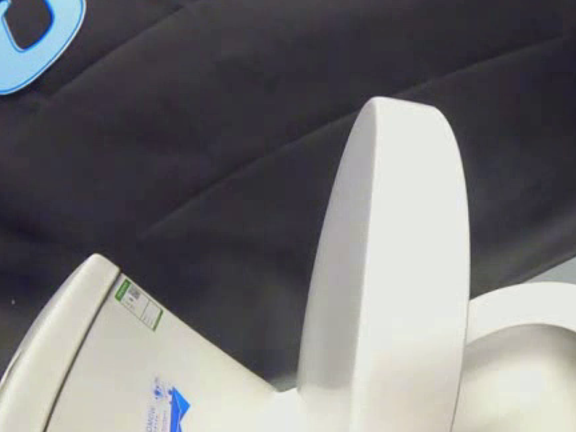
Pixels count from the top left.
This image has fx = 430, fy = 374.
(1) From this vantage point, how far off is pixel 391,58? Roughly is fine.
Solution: 0.82 m.
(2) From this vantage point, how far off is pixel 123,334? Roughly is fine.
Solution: 0.48 m.
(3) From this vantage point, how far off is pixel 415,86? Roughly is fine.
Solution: 0.86 m.
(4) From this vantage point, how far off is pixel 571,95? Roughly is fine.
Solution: 0.87 m.
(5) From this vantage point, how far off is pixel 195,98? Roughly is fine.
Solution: 0.85 m.
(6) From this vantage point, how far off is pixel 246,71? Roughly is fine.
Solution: 0.83 m.
